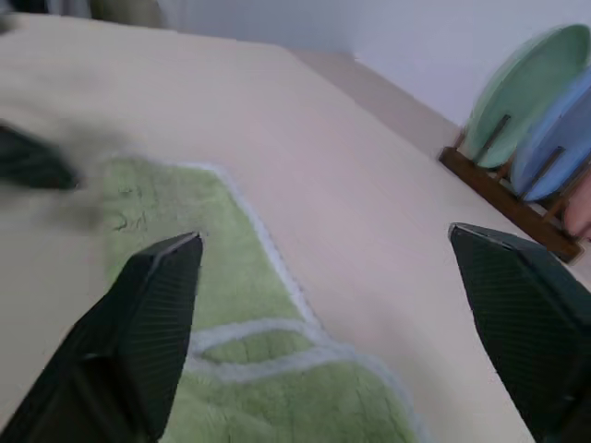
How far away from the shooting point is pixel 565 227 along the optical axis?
0.40 m

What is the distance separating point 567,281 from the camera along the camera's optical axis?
0.07 metres

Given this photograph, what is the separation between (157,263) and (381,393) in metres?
0.17

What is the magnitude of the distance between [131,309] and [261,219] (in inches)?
8.95

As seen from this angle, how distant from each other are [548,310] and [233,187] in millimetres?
268

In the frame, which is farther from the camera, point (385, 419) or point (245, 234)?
point (245, 234)

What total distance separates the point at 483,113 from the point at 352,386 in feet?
1.32

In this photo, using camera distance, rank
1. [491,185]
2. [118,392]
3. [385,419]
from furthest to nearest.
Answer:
[491,185], [385,419], [118,392]

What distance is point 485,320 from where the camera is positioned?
0.08m

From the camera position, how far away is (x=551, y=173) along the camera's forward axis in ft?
1.29

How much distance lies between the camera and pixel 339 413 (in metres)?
0.19

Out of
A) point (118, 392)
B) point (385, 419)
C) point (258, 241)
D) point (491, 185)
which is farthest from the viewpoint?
point (491, 185)

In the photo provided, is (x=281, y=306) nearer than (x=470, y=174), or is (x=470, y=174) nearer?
(x=281, y=306)

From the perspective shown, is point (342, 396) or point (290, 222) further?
point (290, 222)

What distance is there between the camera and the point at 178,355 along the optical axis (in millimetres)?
80

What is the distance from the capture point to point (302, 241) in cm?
28.1

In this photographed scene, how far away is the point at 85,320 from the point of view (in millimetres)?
62

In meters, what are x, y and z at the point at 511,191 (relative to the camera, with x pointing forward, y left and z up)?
(0.437, -0.267, 0.035)

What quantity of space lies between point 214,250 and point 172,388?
0.18m

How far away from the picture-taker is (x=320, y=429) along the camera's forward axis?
17.8 centimetres

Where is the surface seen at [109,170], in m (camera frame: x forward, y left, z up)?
(0.286, 0.143, 0.040)

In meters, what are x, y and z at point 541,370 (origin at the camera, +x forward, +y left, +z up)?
(0.065, -0.045, -0.027)
